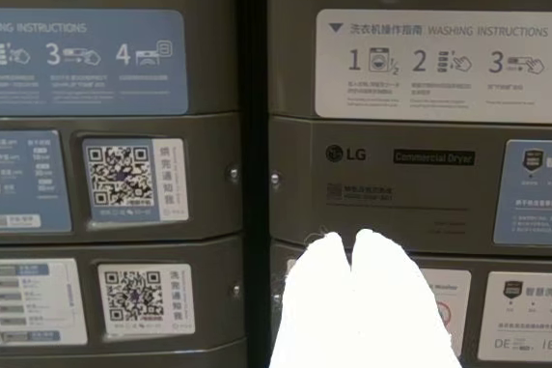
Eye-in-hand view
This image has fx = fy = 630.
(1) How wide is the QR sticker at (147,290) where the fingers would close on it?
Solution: About 10 centimetres
